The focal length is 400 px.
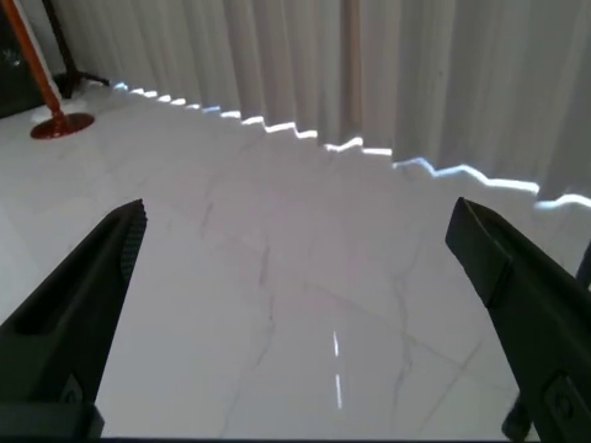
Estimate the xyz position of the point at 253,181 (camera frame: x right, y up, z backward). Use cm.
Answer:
(-17.4, 16.2, -161.4)

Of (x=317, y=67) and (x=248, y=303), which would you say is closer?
(x=248, y=303)

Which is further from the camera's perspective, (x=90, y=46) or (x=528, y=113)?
(x=90, y=46)

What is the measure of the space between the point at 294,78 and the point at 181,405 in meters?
1.423

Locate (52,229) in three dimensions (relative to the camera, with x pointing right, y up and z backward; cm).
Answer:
(-91.9, -3.0, -143.8)

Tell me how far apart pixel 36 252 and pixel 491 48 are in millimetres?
1655

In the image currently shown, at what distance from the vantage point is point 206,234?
1349mm

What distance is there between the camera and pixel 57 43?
9.479 feet

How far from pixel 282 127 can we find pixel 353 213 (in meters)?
0.807

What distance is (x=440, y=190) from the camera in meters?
1.468

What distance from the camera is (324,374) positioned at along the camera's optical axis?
2.927 feet

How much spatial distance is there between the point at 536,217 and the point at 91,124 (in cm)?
229.4

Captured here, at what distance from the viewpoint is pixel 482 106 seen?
140.2 centimetres

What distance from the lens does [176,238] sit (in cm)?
134.1

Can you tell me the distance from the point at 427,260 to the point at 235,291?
55.6 centimetres

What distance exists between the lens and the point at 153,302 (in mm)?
1098

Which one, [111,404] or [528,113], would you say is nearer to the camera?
[111,404]

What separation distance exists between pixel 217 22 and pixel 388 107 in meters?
0.968

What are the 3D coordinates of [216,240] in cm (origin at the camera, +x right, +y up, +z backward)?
(-26.5, -6.3, -131.4)

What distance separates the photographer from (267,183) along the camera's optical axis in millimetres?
1586

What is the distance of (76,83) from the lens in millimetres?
3035

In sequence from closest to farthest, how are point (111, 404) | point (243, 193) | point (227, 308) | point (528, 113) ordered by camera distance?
point (111, 404), point (227, 308), point (528, 113), point (243, 193)

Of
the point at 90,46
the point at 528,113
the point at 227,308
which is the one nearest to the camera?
the point at 227,308
